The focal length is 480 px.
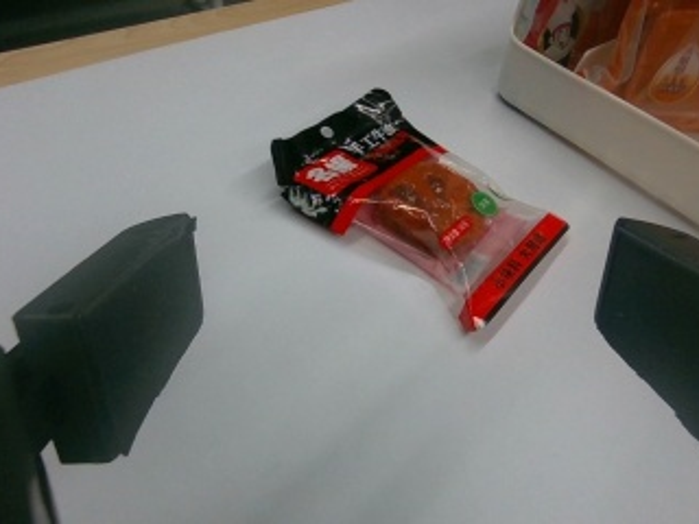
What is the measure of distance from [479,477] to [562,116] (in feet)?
0.863

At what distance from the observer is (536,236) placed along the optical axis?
26.3 cm

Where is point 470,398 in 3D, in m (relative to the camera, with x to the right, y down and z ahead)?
(0.054, 0.060, 0.206)

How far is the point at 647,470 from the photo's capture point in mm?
195

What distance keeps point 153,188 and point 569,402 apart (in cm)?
23.7

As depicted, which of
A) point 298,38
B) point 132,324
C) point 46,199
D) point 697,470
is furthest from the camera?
point 298,38

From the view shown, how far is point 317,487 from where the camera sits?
0.175 metres

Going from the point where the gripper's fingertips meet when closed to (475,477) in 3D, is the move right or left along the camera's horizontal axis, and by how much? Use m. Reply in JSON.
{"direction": "right", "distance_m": 0.040}

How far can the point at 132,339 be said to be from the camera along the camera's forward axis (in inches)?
2.77

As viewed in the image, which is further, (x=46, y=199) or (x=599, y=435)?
(x=46, y=199)

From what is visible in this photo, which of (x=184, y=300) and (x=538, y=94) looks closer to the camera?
(x=184, y=300)

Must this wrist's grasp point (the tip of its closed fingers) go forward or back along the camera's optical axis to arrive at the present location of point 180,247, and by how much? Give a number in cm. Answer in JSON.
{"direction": "back", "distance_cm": 2.7}

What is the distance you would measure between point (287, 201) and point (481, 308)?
0.122 m

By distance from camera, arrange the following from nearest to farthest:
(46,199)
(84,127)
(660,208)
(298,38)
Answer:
(46,199)
(84,127)
(660,208)
(298,38)

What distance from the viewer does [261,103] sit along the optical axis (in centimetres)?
32.9

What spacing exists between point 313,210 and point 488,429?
138 mm

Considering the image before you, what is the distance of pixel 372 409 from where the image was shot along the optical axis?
197 mm

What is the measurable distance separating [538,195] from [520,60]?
0.108 metres

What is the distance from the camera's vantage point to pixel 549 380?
217 mm

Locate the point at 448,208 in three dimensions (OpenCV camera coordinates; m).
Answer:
(0.054, -0.029, 0.254)

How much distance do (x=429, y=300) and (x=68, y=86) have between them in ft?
0.880

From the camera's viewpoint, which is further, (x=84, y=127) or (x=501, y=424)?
(x=84, y=127)

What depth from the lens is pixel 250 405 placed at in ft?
0.631

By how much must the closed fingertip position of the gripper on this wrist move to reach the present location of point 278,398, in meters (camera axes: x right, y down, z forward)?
(-0.038, 0.061, 0.088)

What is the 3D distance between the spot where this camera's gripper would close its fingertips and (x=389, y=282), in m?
0.137

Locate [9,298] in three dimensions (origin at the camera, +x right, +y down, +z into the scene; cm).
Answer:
(-14.6, 1.6, 20.9)

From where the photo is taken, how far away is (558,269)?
26.4 cm
